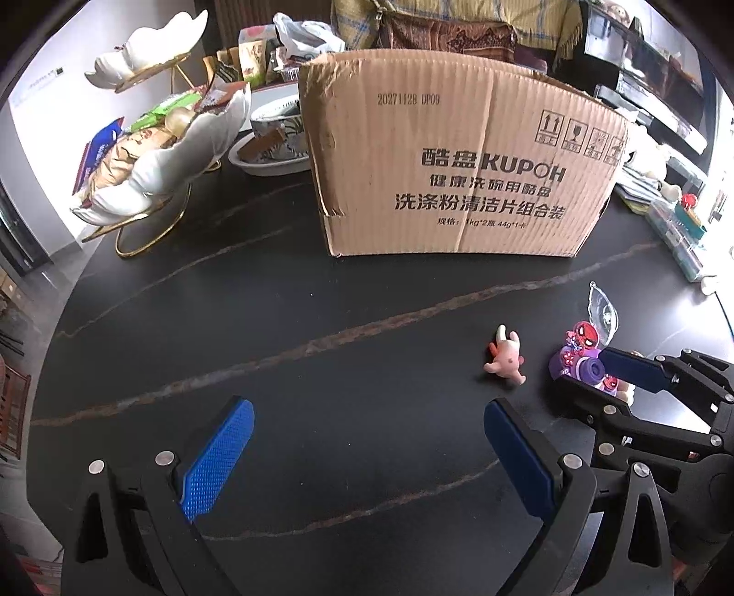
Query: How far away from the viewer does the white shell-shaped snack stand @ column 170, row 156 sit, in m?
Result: Around 0.182 m.
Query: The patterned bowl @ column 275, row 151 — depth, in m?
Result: Around 0.305 m.
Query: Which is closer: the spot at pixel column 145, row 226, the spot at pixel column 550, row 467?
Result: The spot at pixel column 550, row 467.
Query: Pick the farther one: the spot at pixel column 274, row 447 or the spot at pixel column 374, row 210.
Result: The spot at pixel column 374, row 210.
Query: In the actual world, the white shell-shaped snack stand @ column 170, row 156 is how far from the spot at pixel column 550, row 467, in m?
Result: Around 0.328 m.
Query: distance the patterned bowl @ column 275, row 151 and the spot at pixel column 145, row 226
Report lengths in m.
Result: Around 0.220 m.
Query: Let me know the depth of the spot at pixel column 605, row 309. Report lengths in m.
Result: Around 0.190 m.
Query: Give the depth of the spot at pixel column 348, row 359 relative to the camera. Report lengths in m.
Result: Around 0.185 m.
